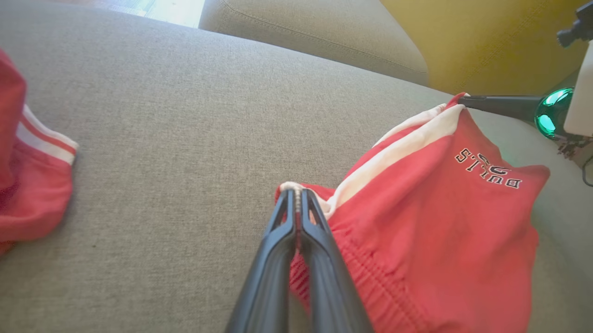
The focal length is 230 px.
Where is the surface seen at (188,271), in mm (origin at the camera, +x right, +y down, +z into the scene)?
(-54, 57, 113)

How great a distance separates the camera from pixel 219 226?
0.429ft

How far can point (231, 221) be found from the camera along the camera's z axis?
0.134 meters

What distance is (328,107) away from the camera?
0.775ft

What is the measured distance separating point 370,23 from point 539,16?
1.166ft

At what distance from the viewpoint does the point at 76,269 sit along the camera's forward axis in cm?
10.0

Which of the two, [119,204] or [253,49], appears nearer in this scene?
[119,204]

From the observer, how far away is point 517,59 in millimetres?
504

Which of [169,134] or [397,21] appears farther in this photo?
[397,21]

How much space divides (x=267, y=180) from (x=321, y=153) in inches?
2.19

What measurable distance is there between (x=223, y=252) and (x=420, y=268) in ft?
0.362

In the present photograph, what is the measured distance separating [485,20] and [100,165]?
2.407ft

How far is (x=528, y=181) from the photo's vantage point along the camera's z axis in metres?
0.190

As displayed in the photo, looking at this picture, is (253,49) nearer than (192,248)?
No

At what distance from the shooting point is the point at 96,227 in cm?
11.2

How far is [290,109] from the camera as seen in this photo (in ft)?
0.702

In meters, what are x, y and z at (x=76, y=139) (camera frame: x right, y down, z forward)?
(-0.134, -0.011, 0.135)

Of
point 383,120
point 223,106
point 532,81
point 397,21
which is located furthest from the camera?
point 397,21

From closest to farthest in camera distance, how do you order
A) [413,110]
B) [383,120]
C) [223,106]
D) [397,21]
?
[223,106] < [383,120] < [413,110] < [397,21]

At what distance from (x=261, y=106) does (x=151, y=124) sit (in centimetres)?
8.8

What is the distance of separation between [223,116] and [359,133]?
12.8cm

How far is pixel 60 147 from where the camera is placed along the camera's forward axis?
122 millimetres

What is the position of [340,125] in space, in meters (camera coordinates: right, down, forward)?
(0.044, -0.033, 0.222)
